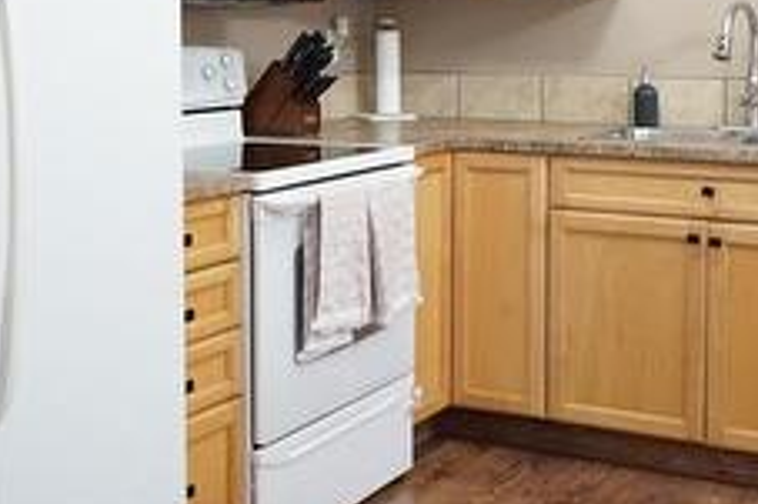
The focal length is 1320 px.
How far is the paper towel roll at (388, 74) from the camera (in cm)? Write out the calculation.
Edge pixels: (387, 18), (389, 117)
Actual span ≈ 32.2 cm
Span in pixels = √((389 − 387)² + (117 − 18)²) = 99 px
Depth = focal length × actual span ÷ span in pixels = 1320 × 32.2 ÷ 99 = 429.3 cm
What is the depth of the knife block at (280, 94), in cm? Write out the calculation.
Edge pixels: (242, 107), (320, 107)
Actual span ≈ 22.0 cm
Span in pixels = 320 − 242 = 78 px
Depth = focal length × actual span ÷ span in pixels = 1320 × 22.0 ÷ 78 = 372.3 cm
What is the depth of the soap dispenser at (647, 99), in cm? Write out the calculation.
Edge pixels: (645, 68), (645, 130)
Actual span ≈ 18.7 cm
Span in pixels = 130 − 68 = 62 px
Depth = focal length × actual span ÷ span in pixels = 1320 × 18.7 ÷ 62 = 398.1 cm
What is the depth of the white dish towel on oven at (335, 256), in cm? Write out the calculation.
Edge pixels: (339, 186), (339, 345)
Actual span ≈ 36.2 cm
Span in pixels = 345 − 186 = 159 px
Depth = focal length × actual span ÷ span in pixels = 1320 × 36.2 ÷ 159 = 300.5 cm
